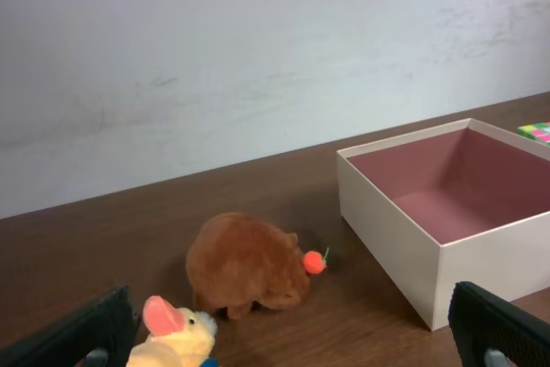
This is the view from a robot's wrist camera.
Planning a pinch grasp on the brown plush @ column 244, row 255: how wide is it in cm? Format: JSON
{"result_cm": 10.6}
Which of the yellow plush @ column 178, row 345 and the brown plush @ column 244, row 255 is at the front, depth-wise? Format: JSON
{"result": "yellow plush"}
